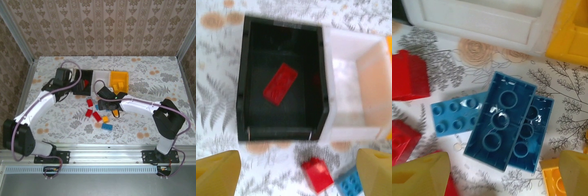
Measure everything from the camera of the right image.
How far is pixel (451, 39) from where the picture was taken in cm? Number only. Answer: 17.2
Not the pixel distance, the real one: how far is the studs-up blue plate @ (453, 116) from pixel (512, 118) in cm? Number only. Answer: 6.0
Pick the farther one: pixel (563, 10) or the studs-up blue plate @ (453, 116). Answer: studs-up blue plate @ (453, 116)
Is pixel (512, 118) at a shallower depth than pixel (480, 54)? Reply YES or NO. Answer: YES.
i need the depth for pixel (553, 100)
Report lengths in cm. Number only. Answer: 12.7
